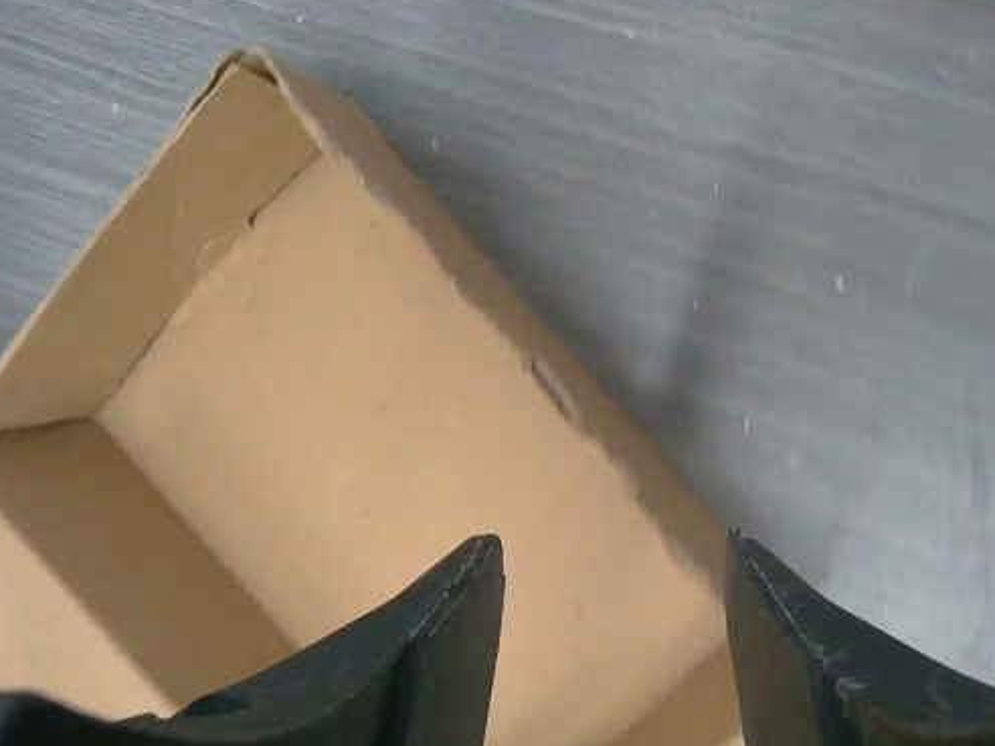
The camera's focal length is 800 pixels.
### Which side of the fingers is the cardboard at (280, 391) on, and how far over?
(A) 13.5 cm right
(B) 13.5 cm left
(B)

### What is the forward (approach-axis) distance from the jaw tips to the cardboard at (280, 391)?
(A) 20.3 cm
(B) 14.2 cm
(B)

